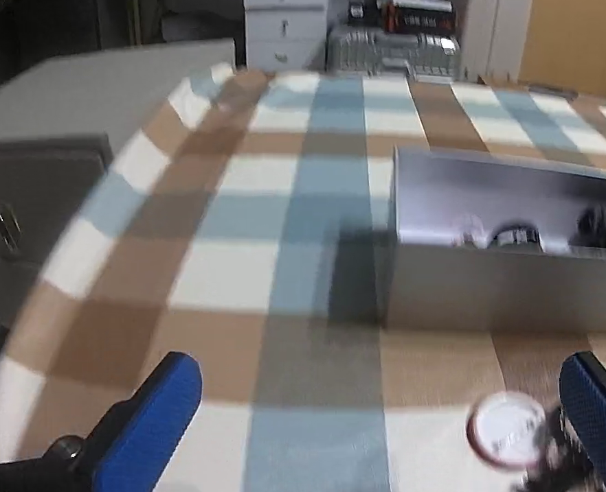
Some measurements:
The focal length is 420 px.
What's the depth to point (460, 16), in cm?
Its depth is about 143.9 centimeters.

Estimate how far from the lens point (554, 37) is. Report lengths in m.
Somewhere near 1.776 meters.

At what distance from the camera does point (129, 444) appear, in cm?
Depth: 7.5 centimeters.

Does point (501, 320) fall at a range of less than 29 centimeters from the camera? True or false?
true

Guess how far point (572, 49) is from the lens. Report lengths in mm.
1791 millimeters from the camera.

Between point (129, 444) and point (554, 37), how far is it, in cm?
Just about 247.1 centimeters.

